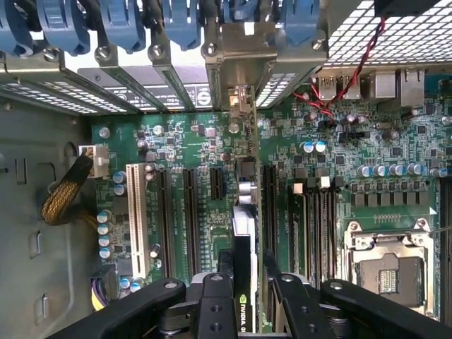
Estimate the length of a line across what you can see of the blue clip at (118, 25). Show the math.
Real size ≈ 1.2 cm
Edge pixels: (105, 29), (141, 19)
Size in the image = sqrt((141 - 105)^2 + (29 - 19)^2) = 37 px
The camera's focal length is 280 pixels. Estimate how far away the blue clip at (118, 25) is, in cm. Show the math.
Depth = focal length * real size / size in the image = 280 * 1.2 / 37 = 9.1 cm
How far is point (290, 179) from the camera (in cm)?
21.8
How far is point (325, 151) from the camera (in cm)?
21.8
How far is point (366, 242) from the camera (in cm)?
21.7
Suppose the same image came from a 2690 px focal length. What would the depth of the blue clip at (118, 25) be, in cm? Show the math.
Depth = focal length * real size / size in the image = 2690 * 1.2 / 37 = 87.2 cm
